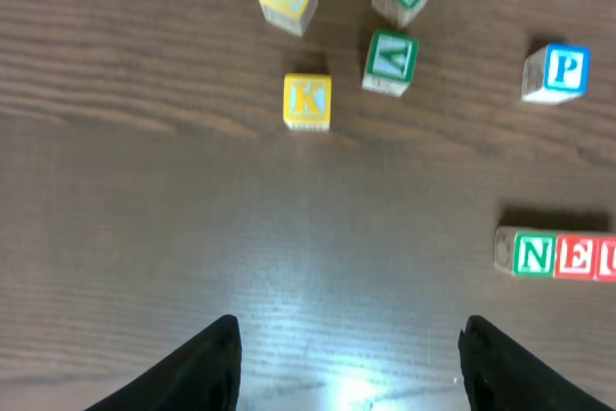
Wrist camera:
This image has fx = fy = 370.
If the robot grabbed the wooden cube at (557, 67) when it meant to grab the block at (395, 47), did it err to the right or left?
Right.

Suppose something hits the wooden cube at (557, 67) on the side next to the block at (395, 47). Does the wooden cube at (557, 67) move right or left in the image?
Right.

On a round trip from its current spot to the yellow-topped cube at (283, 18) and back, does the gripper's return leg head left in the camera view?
No.

